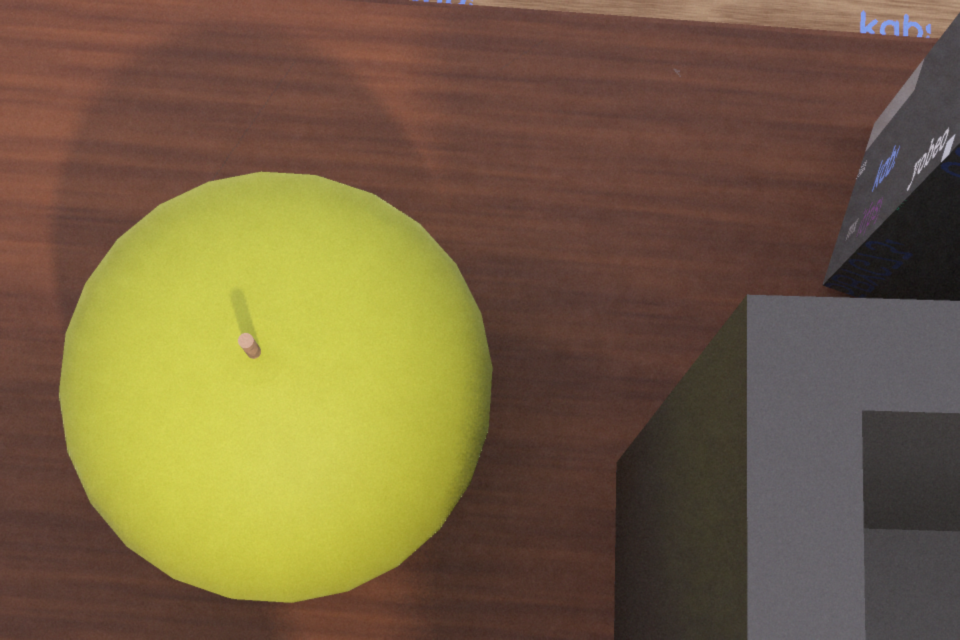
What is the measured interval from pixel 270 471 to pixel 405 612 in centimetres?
7.7

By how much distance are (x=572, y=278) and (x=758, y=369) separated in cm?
17.7

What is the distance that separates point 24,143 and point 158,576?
100 millimetres

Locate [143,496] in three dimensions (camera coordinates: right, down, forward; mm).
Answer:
(-58, 30, 286)

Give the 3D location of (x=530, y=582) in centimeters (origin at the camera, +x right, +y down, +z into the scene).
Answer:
(1.1, 5.5, 34.6)

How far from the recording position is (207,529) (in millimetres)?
285

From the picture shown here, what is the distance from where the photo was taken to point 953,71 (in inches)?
11.25

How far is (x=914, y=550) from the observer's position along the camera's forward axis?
1.132 feet

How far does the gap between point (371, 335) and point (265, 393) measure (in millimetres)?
21

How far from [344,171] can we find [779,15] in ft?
2.45

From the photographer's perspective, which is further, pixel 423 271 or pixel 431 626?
pixel 431 626

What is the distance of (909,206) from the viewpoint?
11.50 inches

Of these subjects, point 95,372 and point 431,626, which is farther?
point 431,626

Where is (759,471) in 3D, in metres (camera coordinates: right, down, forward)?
(0.031, 0.017, 0.181)

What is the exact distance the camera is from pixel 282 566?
0.29 m

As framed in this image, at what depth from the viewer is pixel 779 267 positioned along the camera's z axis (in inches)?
14.16

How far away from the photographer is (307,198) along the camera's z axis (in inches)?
11.68

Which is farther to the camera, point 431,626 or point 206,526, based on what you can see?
point 431,626

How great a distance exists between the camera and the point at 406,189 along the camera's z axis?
0.36 metres

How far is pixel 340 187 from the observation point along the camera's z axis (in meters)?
0.31

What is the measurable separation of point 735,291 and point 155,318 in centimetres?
13.4
